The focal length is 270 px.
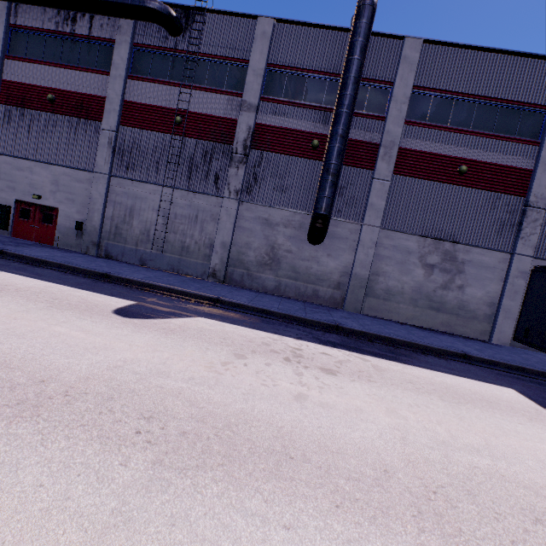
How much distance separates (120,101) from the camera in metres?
15.9

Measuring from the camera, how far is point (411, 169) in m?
14.9

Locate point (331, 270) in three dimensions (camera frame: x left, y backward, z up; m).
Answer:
(-3.32, -15.52, 0.12)

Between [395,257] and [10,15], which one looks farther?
[10,15]

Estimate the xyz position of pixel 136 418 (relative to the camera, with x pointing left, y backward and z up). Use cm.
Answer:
(182, -363, -193)

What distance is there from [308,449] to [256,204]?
13.5 meters

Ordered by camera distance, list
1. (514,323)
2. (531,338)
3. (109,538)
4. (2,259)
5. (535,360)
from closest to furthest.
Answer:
(109,538), (531,338), (2,259), (535,360), (514,323)

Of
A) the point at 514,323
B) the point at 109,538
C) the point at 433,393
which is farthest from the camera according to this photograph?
the point at 514,323

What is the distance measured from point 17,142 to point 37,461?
71.7 ft

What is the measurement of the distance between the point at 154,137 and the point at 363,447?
18016 millimetres

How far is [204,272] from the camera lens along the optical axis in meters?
16.2

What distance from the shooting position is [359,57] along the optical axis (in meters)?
13.1

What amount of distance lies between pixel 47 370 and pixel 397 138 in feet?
55.9

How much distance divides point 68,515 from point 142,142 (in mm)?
17964

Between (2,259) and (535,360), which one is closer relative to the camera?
(2,259)

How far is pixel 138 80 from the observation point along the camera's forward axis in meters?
16.0

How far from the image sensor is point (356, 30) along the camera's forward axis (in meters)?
13.1

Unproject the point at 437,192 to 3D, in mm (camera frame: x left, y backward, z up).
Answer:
(-8920, -14828, 4379)

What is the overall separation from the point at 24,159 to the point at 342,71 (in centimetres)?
1933

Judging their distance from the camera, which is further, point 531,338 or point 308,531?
point 531,338

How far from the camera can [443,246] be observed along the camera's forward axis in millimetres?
14930

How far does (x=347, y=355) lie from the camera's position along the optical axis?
822cm

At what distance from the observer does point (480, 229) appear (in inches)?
579
